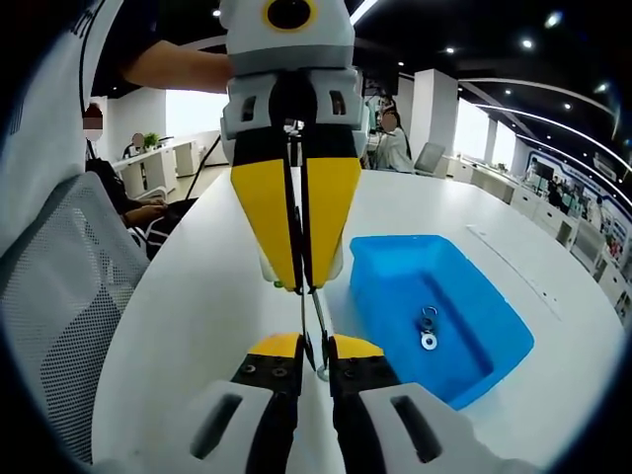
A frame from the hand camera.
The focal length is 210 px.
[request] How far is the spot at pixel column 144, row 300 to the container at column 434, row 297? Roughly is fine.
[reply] 317 mm
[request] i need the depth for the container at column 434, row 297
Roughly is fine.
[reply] 197 mm
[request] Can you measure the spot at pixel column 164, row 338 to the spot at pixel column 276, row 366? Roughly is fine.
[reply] 138 mm
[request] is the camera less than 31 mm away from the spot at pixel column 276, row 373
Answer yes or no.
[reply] no
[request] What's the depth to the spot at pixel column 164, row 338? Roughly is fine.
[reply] 132 mm
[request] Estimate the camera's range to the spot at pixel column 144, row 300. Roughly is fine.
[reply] 161 mm
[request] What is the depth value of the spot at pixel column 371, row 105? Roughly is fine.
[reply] 1586 mm
